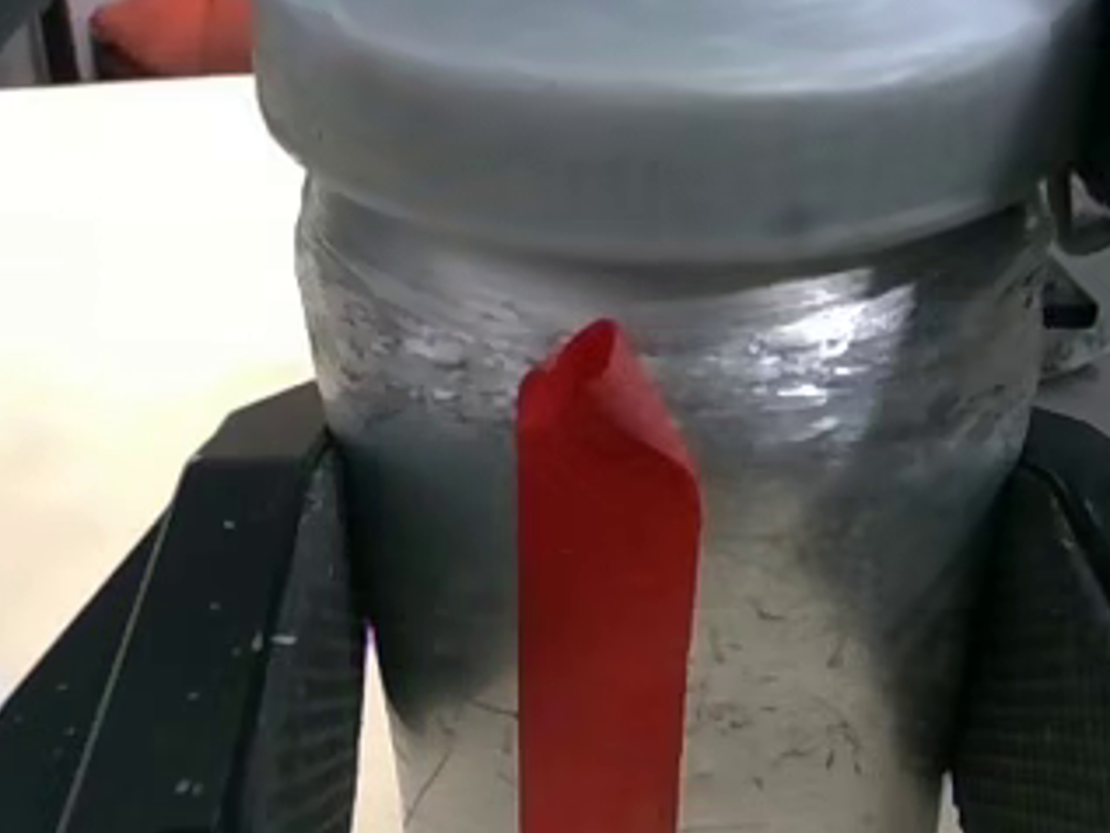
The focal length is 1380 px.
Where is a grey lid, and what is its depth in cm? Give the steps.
Pixel: (681, 47)
Edges: (257, 49), (1087, 49)
Span in the image = 1087 − 257 = 830 px
Actual span ≈ 4.2 cm
Depth = focal length × actual span ÷ span in the image = 1380 × 4.2 ÷ 830 = 7.0 cm
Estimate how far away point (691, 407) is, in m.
0.068
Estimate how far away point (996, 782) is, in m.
0.082
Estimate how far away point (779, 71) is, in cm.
6.2
